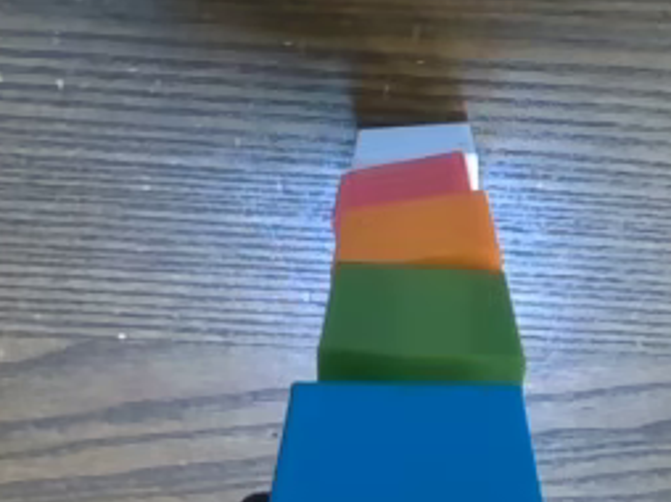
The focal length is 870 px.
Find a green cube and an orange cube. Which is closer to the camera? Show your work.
Green cube: at (418, 323), depth ≈ 11.3 cm
Orange cube: at (431, 231), depth ≈ 13.6 cm
Compare the depths: 11.3 < 13.6
Closer: green cube
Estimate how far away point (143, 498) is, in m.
0.243
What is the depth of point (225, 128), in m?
0.200
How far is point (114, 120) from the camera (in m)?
0.199
